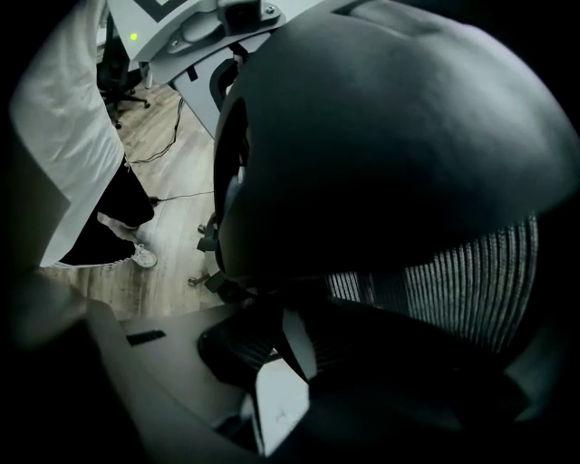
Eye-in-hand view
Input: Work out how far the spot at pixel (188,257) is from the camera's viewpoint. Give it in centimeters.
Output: 78.8 cm
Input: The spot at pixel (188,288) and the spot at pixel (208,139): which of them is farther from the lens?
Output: The spot at pixel (208,139)
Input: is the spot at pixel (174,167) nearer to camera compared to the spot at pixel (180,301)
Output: No
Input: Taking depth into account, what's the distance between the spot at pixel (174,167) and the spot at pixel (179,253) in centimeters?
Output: 69.0 cm
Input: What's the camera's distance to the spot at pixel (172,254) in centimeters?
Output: 72.4 cm
